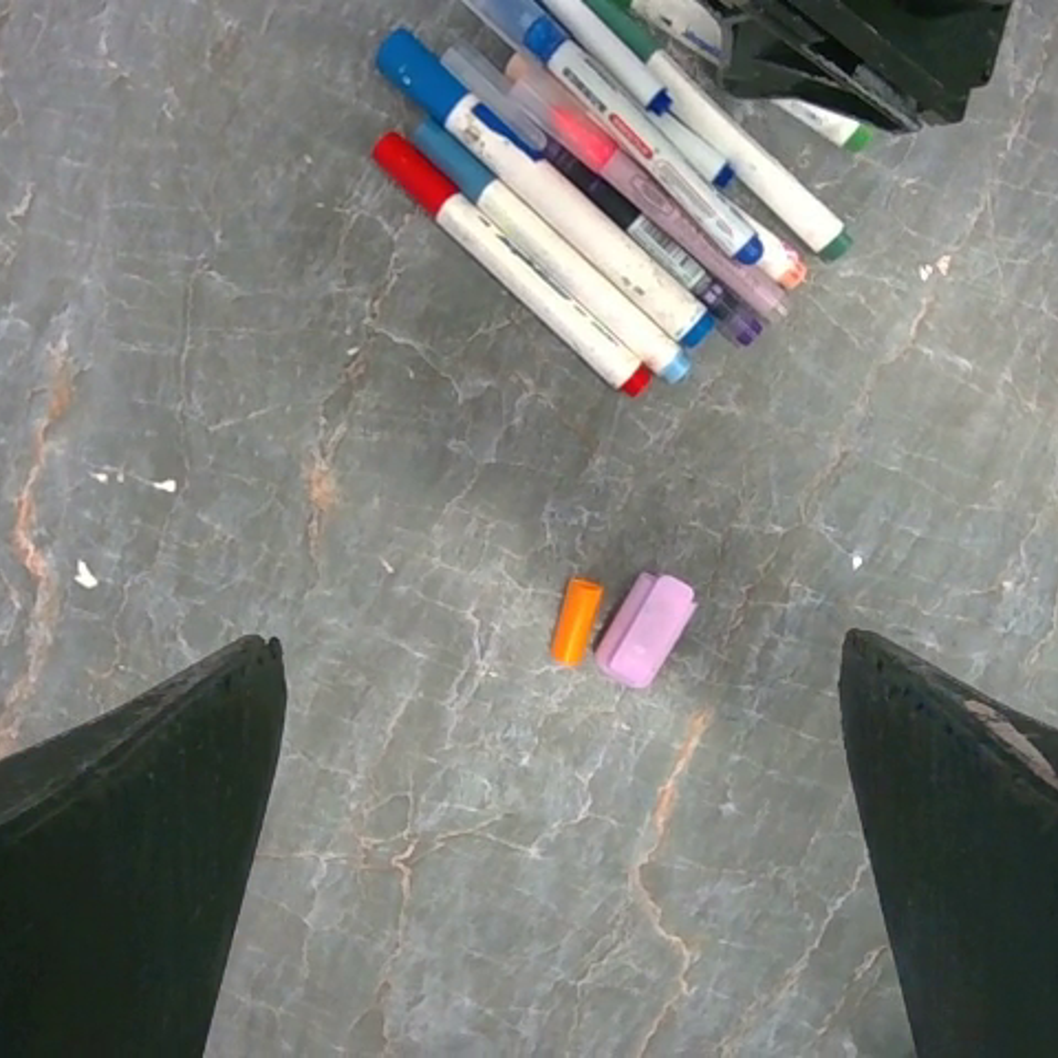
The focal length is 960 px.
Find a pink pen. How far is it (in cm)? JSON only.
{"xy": [552, 109], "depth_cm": 30.9}
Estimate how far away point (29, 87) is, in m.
0.324
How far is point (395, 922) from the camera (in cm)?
38.2
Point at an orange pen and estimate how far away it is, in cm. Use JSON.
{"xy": [585, 594], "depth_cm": 35.1}
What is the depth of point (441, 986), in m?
0.387
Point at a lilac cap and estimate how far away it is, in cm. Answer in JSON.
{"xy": [655, 611], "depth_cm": 34.2}
